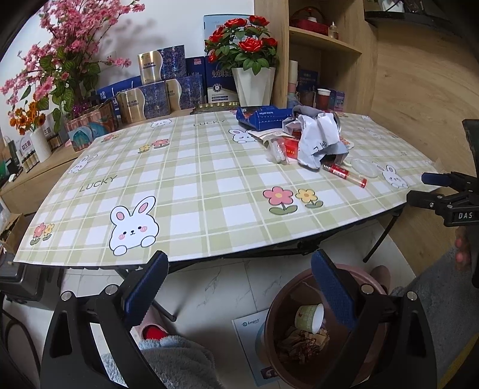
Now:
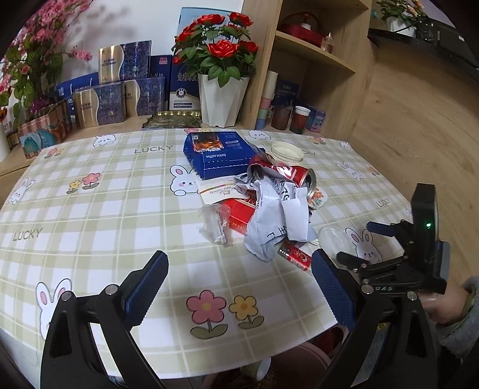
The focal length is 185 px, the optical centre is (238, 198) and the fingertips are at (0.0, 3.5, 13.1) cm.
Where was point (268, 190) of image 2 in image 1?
[308, 119]
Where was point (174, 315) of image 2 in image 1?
[254, 201]
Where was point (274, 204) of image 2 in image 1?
[315, 125]
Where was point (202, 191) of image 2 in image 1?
[260, 136]
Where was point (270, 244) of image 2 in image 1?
[316, 156]
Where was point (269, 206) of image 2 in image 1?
[312, 126]
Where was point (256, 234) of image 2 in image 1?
[306, 147]
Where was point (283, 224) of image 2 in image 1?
[323, 140]
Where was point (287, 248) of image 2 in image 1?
[329, 164]
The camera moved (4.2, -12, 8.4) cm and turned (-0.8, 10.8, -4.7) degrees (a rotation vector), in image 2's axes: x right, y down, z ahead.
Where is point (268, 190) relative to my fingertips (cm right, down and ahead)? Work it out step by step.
Same point in image 1: (308, 119)
Lens distortion: too large to triangulate
Estimated depth ≈ 20.4 cm
Right of the camera = (x - centre x) * depth / focal length = (268 - 238) * 20.4 / 185 = 3.3 cm
Down from the camera = (y - centre y) * depth / focal length = (190 - 198) * 20.4 / 185 = -0.9 cm
Offset = (right, down, depth) - fingertips = (3.3, -0.9, 20.4) - (0.0, 3.5, 13.1) = (3.3, -4.4, 7.3) cm
Between the fingers? no
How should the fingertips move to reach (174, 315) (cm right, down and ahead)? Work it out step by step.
Same point in image 1: (254, 201)
Lens distortion: too large to triangulate
Estimated depth ≈ 15.4 cm
Right of the camera ≈ -6.5 cm
Down from the camera ≈ 12.0 cm
Offset = (right, down, depth) - fingertips = (-6.5, 12.0, 15.4) - (0.0, 3.5, 13.1) = (-6.5, 8.5, 2.3) cm
Between the fingers? no
